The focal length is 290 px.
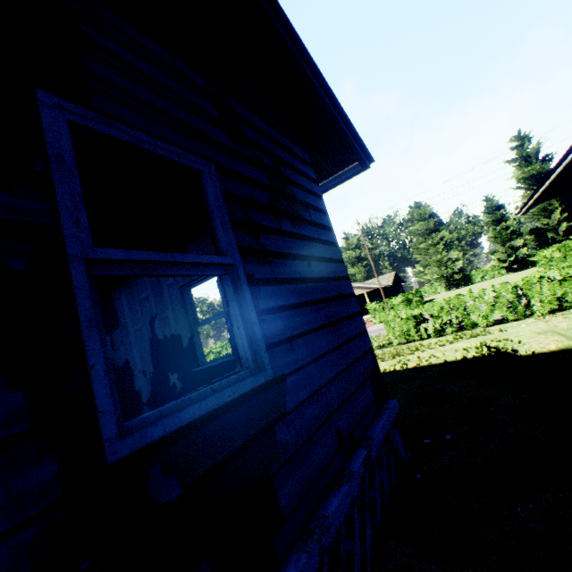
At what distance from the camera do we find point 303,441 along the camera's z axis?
1.95m

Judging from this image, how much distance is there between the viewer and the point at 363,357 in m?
3.27

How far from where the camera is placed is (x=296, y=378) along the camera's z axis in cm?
211

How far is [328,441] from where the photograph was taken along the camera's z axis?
2184mm

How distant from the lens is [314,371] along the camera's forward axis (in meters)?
2.34

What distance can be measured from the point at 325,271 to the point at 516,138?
87.0 m

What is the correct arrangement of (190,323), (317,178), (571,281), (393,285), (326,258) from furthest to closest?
1. (393,285)
2. (571,281)
3. (190,323)
4. (317,178)
5. (326,258)

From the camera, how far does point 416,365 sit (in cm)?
752

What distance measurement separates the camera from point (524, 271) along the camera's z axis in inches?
2167

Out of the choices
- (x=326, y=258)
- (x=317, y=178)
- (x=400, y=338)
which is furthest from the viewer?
(x=400, y=338)

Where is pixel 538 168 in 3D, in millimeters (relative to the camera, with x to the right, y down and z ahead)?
(54155, -25208, 61344)

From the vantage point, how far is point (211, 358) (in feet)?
157

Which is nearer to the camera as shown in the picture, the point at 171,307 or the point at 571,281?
the point at 171,307

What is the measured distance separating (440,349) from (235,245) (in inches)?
355

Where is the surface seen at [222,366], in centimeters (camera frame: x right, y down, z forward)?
(-105, 135, 478)

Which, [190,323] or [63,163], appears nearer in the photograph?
[63,163]

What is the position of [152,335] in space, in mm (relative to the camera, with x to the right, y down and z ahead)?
(-2721, 1010, 5824)

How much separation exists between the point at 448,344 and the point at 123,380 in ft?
32.2

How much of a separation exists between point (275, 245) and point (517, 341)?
24.1 feet

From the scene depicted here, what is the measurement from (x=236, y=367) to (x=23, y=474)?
3.83 m

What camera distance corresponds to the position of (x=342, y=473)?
85.9 inches

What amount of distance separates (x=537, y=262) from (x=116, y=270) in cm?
3479
